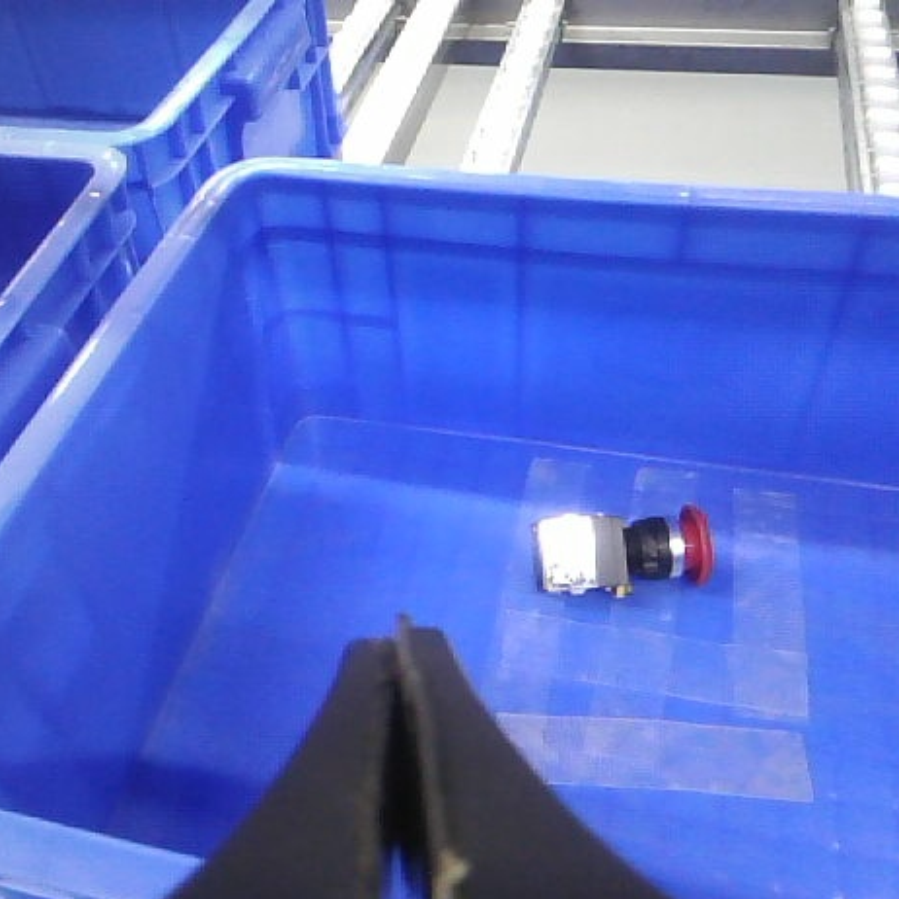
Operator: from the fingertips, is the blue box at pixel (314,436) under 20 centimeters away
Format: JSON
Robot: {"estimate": false}
